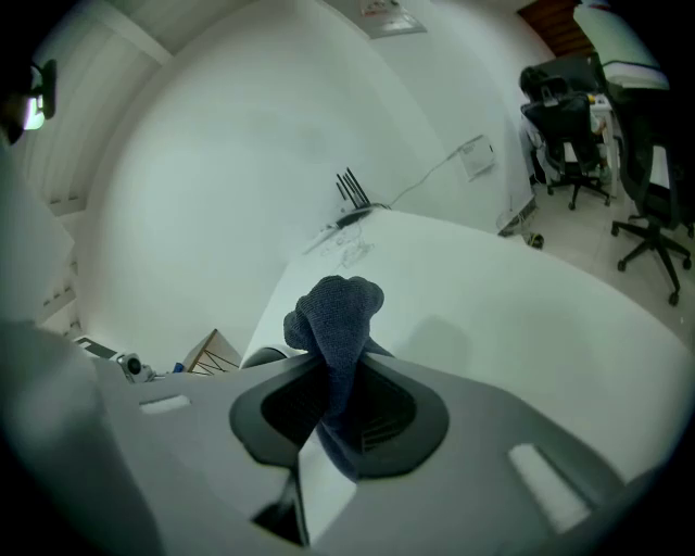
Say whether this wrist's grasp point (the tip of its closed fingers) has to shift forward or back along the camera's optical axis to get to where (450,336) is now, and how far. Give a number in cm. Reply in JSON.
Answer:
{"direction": "forward", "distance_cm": 3.9}

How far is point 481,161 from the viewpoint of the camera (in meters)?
0.714

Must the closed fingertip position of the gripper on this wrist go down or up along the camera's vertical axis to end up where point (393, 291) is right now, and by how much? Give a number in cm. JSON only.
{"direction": "up", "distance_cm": 2.3}

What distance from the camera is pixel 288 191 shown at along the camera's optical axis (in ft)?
2.838

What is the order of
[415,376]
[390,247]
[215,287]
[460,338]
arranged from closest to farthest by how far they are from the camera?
[415,376]
[460,338]
[390,247]
[215,287]

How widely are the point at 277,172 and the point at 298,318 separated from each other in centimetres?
99.6

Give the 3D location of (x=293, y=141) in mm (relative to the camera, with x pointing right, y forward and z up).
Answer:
(-283, 758, 736)

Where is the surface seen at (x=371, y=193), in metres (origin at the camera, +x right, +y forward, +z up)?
(0.165, 0.918, 0.471)

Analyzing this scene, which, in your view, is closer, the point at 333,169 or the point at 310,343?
the point at 310,343

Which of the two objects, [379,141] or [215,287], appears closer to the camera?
[379,141]

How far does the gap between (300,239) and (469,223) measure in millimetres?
1084

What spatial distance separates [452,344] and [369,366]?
0.110m

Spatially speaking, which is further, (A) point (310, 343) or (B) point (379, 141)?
(B) point (379, 141)

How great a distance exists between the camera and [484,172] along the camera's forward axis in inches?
29.60

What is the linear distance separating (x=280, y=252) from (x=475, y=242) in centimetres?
98.8

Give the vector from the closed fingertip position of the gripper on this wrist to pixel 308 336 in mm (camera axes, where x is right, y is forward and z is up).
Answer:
(-15, -9, 13)

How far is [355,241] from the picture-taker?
0.545 metres

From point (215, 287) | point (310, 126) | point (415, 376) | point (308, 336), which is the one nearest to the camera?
point (415, 376)

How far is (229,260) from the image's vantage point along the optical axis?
965 mm

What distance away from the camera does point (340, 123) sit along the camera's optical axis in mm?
746

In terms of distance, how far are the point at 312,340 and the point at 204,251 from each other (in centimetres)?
124.9

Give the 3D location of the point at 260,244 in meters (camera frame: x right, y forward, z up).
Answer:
(-0.527, 0.959, 0.175)

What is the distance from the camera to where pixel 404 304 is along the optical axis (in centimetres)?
21.8

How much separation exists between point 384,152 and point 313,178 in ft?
1.482

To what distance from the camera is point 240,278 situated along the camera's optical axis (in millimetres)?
1024

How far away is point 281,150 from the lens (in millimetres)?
768

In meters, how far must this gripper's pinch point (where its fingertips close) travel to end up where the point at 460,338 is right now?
0.127
